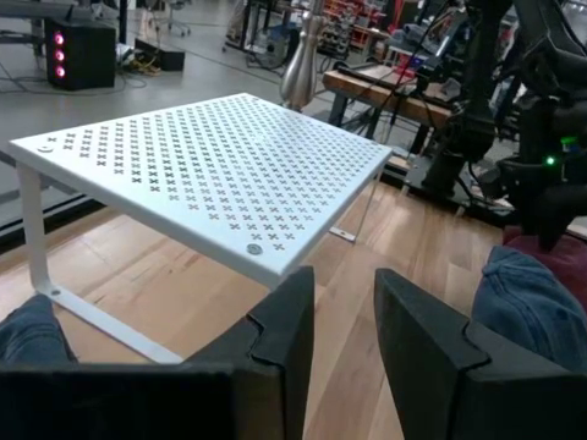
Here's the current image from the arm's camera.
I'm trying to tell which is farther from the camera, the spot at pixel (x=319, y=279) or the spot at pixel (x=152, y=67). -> the spot at pixel (x=152, y=67)
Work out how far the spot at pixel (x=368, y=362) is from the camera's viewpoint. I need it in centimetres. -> 38.9 cm
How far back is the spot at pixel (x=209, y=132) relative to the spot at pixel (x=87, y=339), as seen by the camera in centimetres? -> 5.7 cm
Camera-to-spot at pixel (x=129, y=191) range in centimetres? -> 26.7 cm
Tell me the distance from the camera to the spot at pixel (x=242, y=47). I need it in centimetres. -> 468.9 cm
